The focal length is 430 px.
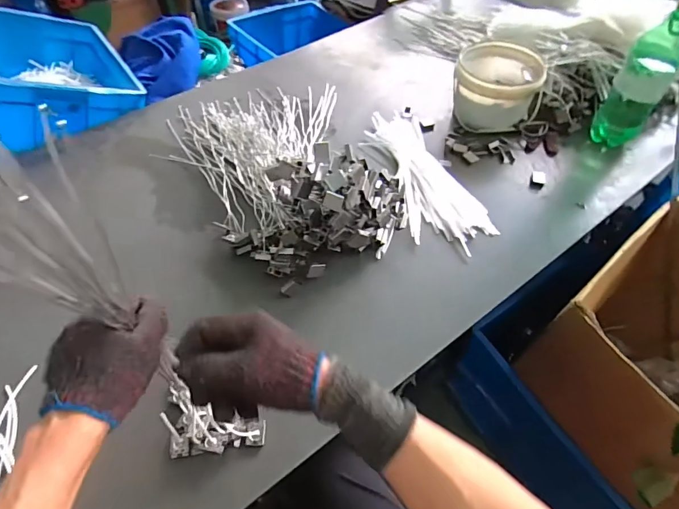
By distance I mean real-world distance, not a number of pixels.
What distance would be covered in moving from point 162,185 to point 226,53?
2.594ft

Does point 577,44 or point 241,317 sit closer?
point 241,317

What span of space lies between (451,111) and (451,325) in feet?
2.21

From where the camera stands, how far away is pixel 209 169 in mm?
1034

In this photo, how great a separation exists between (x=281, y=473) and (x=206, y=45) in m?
1.50

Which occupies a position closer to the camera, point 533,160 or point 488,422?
point 533,160

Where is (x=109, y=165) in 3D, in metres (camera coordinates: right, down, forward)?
(-0.564, -0.219, 1.066)

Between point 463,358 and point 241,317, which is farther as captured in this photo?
point 463,358

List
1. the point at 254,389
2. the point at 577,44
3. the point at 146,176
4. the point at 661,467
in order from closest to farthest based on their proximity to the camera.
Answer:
the point at 254,389, the point at 661,467, the point at 146,176, the point at 577,44

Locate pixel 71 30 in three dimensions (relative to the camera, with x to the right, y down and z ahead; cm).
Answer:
(-94.8, -79.1, 153.9)

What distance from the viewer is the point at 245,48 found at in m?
1.79

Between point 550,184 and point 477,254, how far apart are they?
1.100ft

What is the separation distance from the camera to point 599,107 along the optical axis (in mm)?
1179

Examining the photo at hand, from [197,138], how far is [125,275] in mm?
463

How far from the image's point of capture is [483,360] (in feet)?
3.98

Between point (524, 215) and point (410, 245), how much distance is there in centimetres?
28.7

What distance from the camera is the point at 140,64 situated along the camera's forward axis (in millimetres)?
1522

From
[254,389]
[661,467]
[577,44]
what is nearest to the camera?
[254,389]

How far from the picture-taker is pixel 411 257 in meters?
0.89

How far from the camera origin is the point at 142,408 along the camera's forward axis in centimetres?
65.7

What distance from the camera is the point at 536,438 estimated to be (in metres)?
1.08

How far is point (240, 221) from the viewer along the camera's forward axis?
87.6 centimetres

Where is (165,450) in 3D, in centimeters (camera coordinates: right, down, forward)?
(-25.5, 28.9, 63.9)
